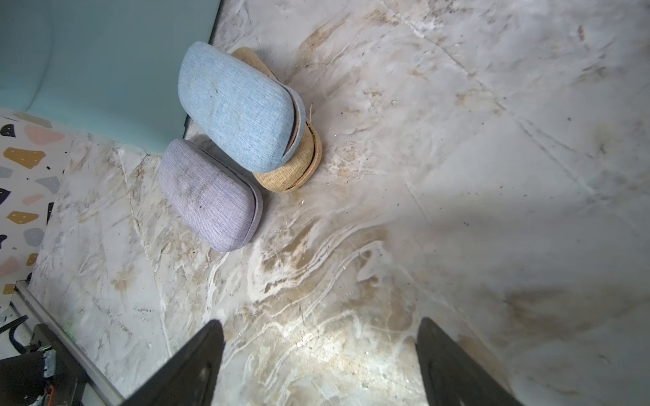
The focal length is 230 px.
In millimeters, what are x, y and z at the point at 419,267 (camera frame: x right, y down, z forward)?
(63, 39, 145)

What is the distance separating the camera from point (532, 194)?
126mm

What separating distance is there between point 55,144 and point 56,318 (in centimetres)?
38.2

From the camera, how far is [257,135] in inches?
5.76

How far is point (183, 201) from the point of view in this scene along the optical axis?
0.704 feet

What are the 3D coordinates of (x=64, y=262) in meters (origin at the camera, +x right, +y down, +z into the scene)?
(-0.451, 0.101, 0.402)

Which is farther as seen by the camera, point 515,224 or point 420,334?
point 515,224

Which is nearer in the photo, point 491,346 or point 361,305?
point 491,346

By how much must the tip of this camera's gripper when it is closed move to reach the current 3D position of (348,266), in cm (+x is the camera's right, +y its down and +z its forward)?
(2.0, -0.6, 7.1)

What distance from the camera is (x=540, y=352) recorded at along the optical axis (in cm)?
11.3

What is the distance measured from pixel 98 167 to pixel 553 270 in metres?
0.601

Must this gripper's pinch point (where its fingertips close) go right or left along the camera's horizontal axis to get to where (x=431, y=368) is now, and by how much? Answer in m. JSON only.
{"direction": "right", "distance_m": 0.041}

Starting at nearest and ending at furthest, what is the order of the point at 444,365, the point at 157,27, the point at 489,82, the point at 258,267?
the point at 444,365 < the point at 489,82 < the point at 258,267 < the point at 157,27

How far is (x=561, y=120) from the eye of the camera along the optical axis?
126 millimetres

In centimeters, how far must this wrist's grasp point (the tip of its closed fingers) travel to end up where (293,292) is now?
9.2

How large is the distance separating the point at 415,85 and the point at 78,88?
29.0 centimetres

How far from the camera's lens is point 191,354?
0.073 meters

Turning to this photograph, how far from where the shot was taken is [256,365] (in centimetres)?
18.6

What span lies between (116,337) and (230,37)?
0.384 m

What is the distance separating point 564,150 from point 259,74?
0.183 m

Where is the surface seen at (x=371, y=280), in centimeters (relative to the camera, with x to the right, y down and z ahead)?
(3.5, 5.1, 15.7)

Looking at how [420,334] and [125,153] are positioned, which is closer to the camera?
[420,334]

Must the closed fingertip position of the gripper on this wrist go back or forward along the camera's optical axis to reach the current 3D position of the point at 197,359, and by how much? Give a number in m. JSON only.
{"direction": "back", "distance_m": 0.020}

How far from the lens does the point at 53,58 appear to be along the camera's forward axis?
18.8 cm

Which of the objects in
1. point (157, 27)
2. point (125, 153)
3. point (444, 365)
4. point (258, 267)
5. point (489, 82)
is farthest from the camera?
point (125, 153)

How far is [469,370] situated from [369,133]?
0.147 metres

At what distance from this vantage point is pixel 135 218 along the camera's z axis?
0.317m
